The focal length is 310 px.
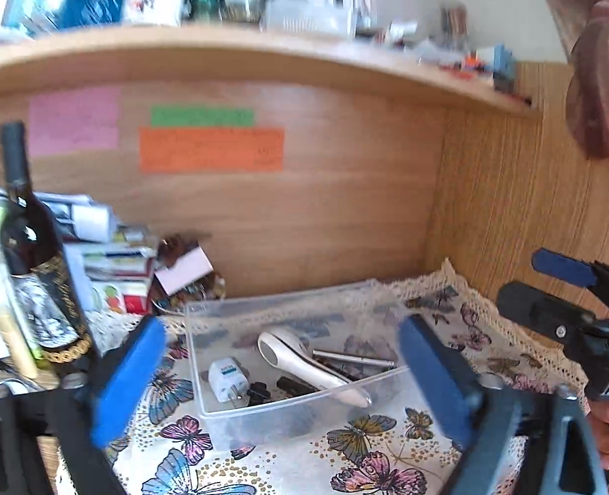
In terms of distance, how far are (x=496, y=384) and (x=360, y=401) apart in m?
0.222

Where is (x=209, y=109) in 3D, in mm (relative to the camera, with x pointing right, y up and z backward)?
(-126, 184, -363)

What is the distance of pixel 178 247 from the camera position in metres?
0.363

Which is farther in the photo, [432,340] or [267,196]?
[267,196]

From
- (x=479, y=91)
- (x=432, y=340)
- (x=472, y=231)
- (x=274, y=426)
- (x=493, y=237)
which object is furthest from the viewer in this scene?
(x=472, y=231)

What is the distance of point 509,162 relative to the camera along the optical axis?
385 mm

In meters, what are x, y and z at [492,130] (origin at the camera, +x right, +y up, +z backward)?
(0.313, 0.186, -0.404)

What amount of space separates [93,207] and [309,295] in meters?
0.274

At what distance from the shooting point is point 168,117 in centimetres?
34.7

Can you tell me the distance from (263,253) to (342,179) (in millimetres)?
174

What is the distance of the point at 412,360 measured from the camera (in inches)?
3.83

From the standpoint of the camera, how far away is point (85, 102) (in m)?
0.291

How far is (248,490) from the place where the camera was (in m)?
0.196

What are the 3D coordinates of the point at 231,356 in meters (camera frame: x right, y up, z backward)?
(-0.088, -0.135, -0.350)

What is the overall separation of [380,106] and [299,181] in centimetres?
18.4

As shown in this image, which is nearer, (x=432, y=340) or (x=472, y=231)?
(x=432, y=340)

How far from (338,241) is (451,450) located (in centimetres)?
37.5

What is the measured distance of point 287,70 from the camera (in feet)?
0.886

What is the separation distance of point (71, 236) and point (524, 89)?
2.081 feet

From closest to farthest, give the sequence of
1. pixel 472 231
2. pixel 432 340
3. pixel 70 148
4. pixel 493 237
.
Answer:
pixel 432 340 → pixel 70 148 → pixel 493 237 → pixel 472 231

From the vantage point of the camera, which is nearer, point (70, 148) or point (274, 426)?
point (274, 426)

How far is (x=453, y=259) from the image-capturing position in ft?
1.712

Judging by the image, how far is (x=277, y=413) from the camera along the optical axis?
0.221 m
